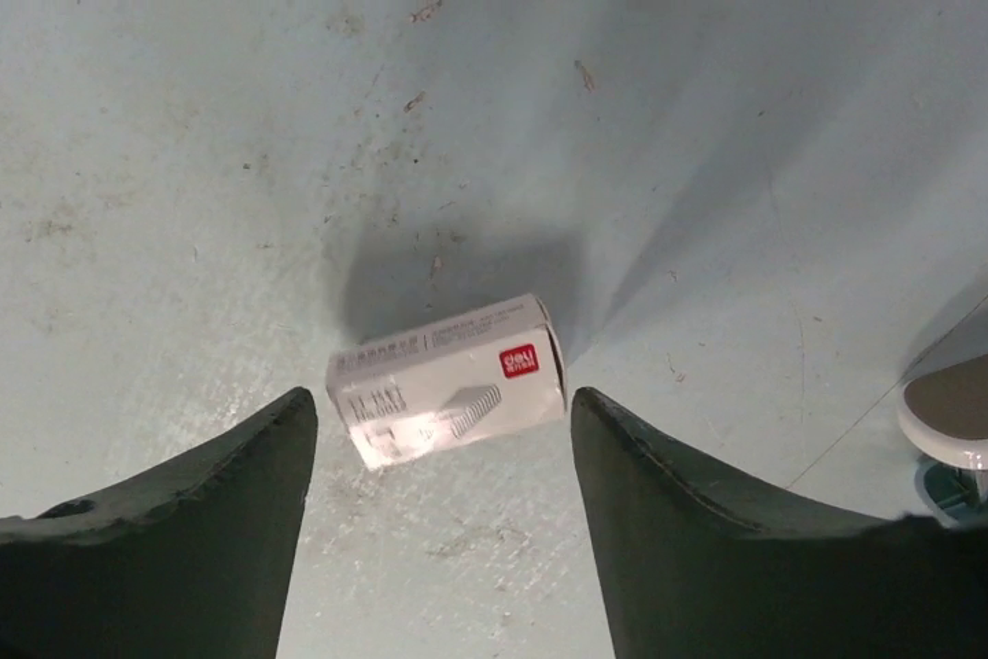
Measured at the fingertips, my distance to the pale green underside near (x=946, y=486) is 14.8 cm.
